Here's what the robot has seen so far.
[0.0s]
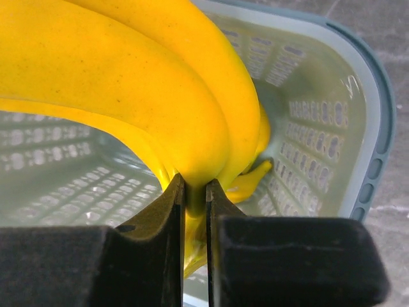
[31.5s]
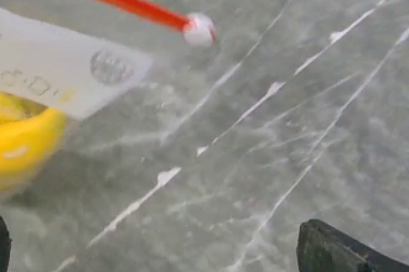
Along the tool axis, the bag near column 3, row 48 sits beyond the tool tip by 126mm.
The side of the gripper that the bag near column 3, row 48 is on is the left.
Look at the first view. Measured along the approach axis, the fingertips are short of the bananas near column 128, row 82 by 11mm.
